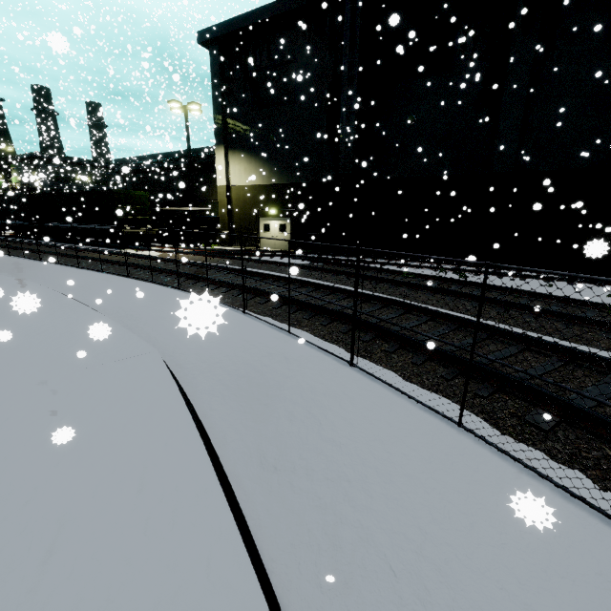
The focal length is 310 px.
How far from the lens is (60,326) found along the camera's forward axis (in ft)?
22.1

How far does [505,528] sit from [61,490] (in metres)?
3.89

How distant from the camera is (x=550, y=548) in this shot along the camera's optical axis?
8.08ft

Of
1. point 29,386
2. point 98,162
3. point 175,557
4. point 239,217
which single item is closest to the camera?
point 175,557

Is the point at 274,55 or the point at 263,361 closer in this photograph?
the point at 263,361

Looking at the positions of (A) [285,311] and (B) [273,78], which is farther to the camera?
(B) [273,78]

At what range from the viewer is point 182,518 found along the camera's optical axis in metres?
2.47

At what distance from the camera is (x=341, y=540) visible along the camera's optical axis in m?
2.61

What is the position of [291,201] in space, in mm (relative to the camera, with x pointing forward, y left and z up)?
(23219, 1052, 7873)

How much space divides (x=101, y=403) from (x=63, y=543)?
1966 mm

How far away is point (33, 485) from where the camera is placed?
2.76 meters

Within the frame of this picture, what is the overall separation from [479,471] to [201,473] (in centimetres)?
283

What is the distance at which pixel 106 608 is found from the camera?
1901 mm

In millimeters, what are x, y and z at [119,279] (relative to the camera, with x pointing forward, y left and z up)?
(12695, 7716, 1091)

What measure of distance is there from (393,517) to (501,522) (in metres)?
0.94

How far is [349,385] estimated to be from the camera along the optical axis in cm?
484

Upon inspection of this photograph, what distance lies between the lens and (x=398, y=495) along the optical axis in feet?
9.50

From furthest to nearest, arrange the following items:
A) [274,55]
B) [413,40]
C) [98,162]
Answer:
[98,162] > [274,55] > [413,40]

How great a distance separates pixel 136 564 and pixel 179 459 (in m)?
0.96

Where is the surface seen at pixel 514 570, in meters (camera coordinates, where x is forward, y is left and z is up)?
(2.30, -1.57, -2.00)

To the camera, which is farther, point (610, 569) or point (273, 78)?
point (273, 78)

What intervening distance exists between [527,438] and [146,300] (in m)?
9.82

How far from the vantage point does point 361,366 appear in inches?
208
